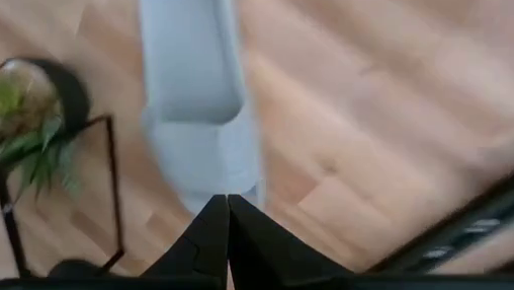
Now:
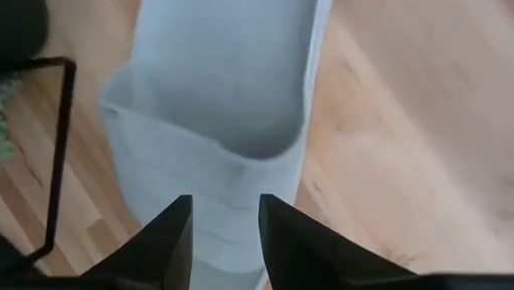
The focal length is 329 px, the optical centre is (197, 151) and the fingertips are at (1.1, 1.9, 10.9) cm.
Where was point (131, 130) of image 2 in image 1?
[166, 132]
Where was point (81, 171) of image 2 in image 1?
[132, 184]
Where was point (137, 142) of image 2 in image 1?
[171, 138]
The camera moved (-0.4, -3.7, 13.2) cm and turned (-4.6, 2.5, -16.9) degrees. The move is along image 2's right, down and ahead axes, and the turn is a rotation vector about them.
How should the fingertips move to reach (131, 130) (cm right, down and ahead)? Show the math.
Same point in image 1: (166, 132)
Lens distortion: small
With the camera's turn undone = (166, 132) rotated by (4.6, -2.5, 16.9) degrees = (162, 95)
Disparity in y = 95 - 130 = -35 px
Pixels from centre = 95 - 151 = -56 px
Depth = (focal length · move down - pixels from centre · move ahead) / disparity = (329 · (-3.7) - (-56) · 13.2) / (-35) = (-1217.3 - (-739.2)) / (-35) = -478.1 / (-35) = 13.7 cm
Right of the camera = (x - centre x) · depth / focal length = (131 - 197) · 13.7 / 329 = -2.7 cm
Down from the camera = (y - centre y) · depth / focal length = (130 - 151) · 13.7 / 329 = -0.9 cm
From the fingertips = (right, down, depth) - fingertips = (-2.7, -0.9, 13.7) - (1.1, 1.9, 10.9) = (-3.8, -2.8, 2.8) cm
If I closed now, would that point be between the fingertips? no
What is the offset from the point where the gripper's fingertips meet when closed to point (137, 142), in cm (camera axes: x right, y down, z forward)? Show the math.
Same point in image 1: (171, 138)
Lens distortion: small
With the camera's turn undone = (171, 138) rotated by (4.6, -2.5, 16.9) degrees = (165, 102)
Disparity in y = 102 - 142 = -40 px
Pixels from centre = 102 - 151 = -49 px
Depth = (focal length · move down - pixels from centre · move ahead) / disparity = (329 · (-3.7) - (-49) · 13.2) / (-40) = (-1217.3 - (-646.8)) / (-40) = -570.5 / (-40) = 14.3 cm
Right of the camera = (x - centre x) · depth / focal length = (137 - 197) · 14.3 / 329 = -2.6 cm
Down from the camera = (y - centre y) · depth / focal length = (142 - 151) · 14.3 / 329 = -0.4 cm
From the fingertips = (right, down, depth) - fingertips = (-2.6, -0.4, 14.3) - (1.1, 1.9, 10.9) = (-3.7, -2.3, 3.4) cm
If I closed now, would that point be between the fingertips? no
